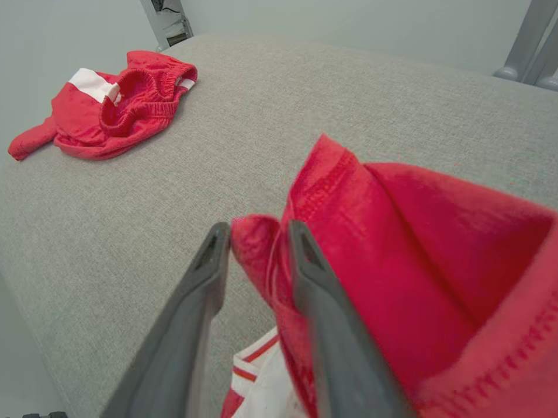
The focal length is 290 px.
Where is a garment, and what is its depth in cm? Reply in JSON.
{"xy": [111, 109], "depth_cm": 34.5}
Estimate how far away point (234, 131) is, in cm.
31.1
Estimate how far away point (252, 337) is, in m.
0.187
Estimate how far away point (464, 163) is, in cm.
22.5
